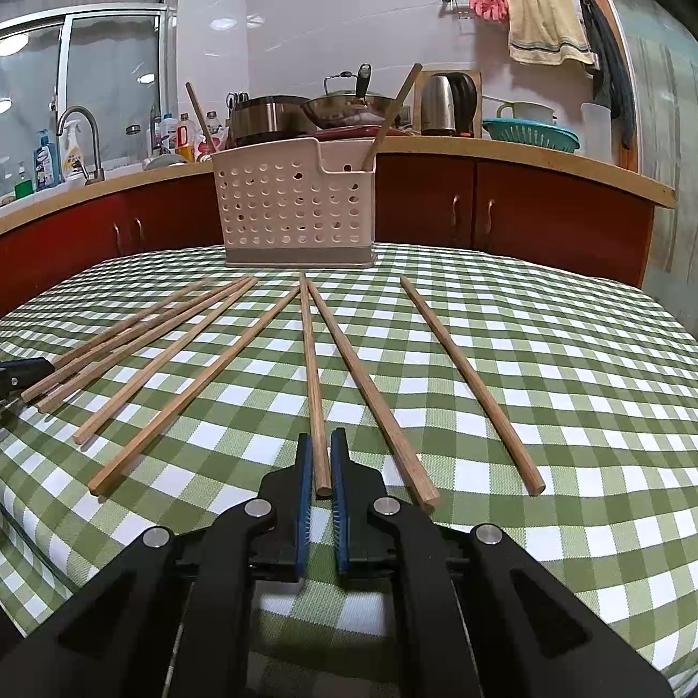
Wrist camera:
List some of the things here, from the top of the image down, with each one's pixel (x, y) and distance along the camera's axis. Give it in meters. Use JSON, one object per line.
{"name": "silver electric kettle", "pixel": [449, 100], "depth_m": 0.595}
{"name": "stainless steel pot", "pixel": [335, 109], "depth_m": 0.768}
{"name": "stainless steel pot", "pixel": [269, 118], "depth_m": 0.877}
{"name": "teal plastic basket", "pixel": [528, 132], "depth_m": 0.558}
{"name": "beige plastic basket", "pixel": [300, 202], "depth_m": 0.322}

